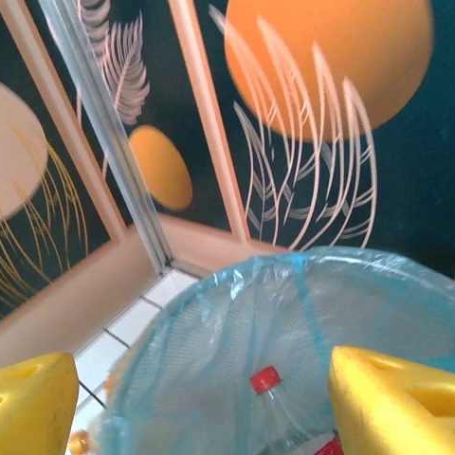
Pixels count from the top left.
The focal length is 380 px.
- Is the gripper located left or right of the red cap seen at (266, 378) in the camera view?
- Left
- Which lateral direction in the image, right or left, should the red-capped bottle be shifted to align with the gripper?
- Left
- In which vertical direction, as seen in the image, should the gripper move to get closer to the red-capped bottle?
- Down
